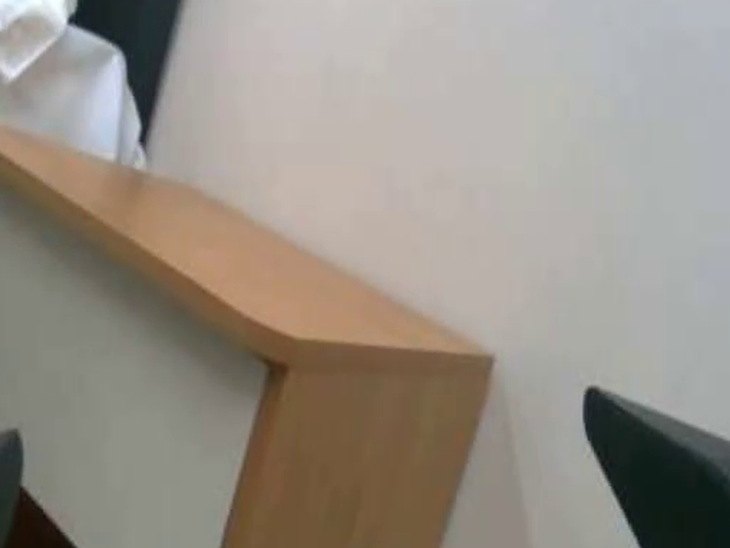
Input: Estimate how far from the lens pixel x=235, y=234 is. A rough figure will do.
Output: 61 centimeters
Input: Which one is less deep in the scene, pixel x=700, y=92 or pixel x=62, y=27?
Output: pixel x=700, y=92
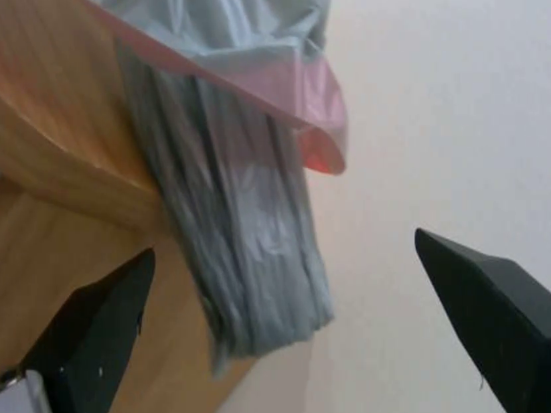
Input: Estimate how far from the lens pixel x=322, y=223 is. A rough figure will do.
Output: 38 centimeters
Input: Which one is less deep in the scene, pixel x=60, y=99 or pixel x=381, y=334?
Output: pixel x=60, y=99
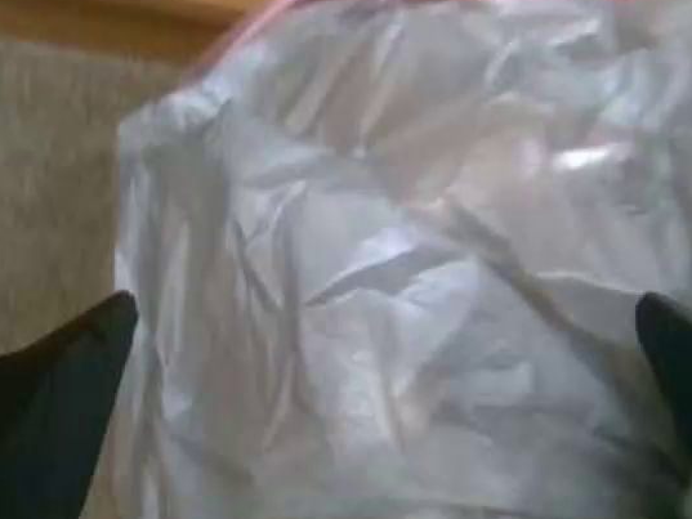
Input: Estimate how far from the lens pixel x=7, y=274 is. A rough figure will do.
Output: 42 centimeters
